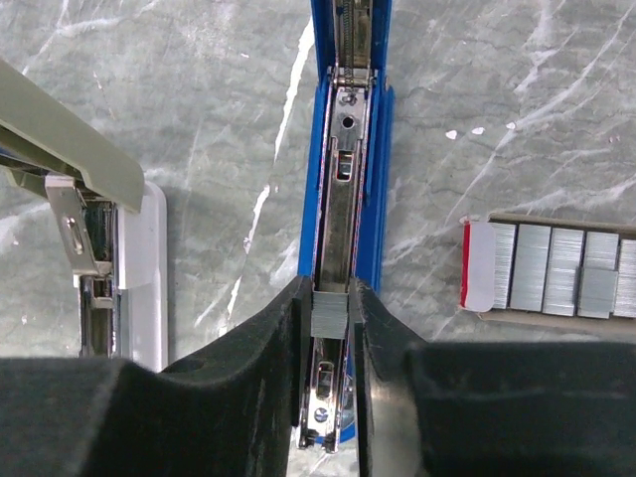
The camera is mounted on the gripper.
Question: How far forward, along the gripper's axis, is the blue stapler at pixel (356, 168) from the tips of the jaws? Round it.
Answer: About 4 centimeters.

